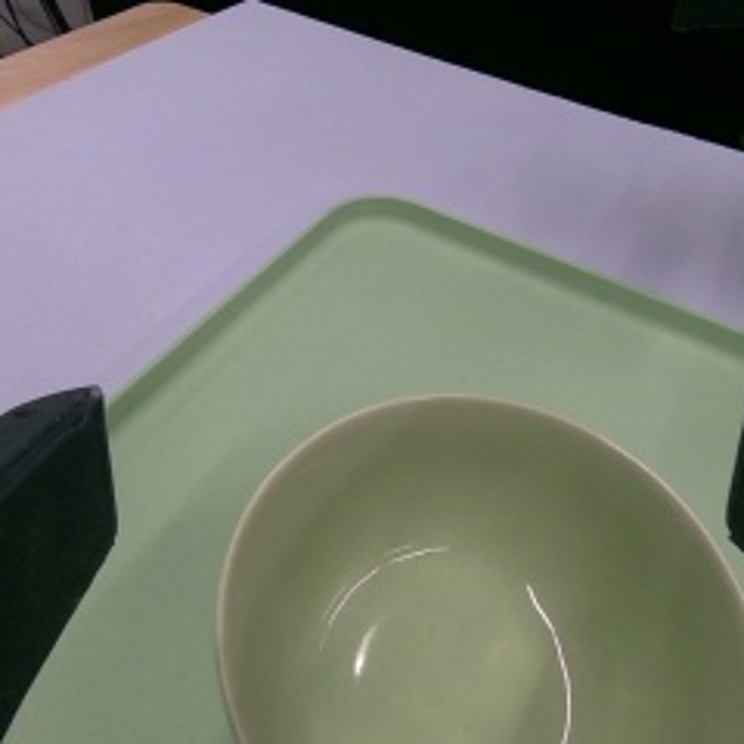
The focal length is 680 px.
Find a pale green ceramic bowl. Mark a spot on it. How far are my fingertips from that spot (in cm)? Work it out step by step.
Where the fingertips would meet: pixel (407, 417), depth ≈ 11.4 cm
Pale green ceramic bowl: pixel (491, 584), depth ≈ 22.2 cm
Forward = object depth − fingertip depth = 22.2 − 11.4 = 10.8 cm
Right of the fingertips ≈ 3.7 cm
Down from the fingertips ≈ 6.3 cm
Straight-line distance = √(forward² + right² + down²) = √(10.8² + 3.7² + 6.3²) = 13.0 cm
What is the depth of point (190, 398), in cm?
26.6
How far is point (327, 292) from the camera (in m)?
0.315
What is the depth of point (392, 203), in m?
0.354
